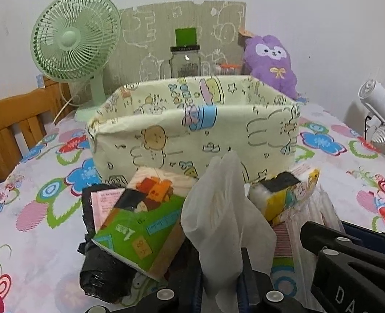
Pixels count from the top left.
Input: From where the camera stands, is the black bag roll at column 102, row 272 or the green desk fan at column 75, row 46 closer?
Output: black bag roll
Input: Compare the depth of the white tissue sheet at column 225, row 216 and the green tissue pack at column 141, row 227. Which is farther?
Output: green tissue pack
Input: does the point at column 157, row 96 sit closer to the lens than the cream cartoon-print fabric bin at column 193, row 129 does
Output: No
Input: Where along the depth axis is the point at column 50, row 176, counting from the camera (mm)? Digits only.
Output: 306
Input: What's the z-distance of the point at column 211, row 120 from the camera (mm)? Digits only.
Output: 185
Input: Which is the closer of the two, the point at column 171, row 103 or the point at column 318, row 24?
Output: point at column 171, row 103
